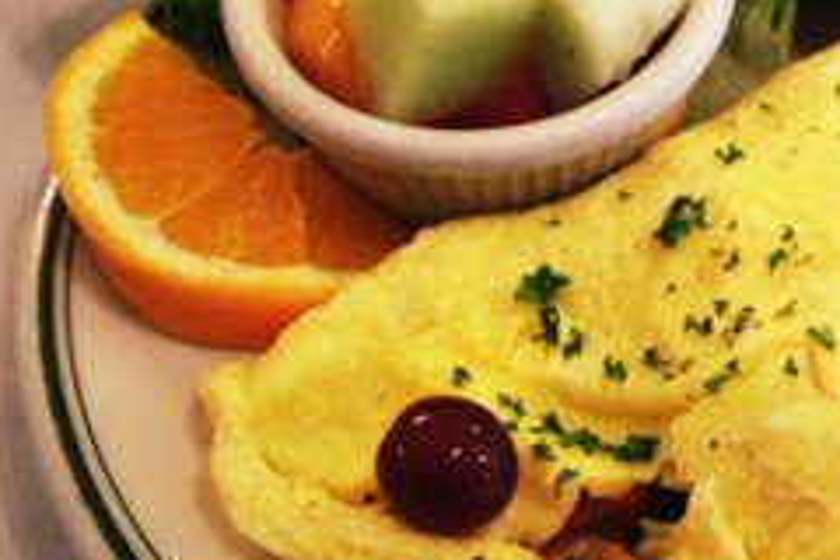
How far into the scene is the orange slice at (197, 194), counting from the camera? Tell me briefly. Around 467 mm.
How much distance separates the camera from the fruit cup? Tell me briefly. Roughly 455 mm from the viewpoint.
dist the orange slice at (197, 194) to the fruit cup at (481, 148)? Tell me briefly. Somewhere around 52 mm.
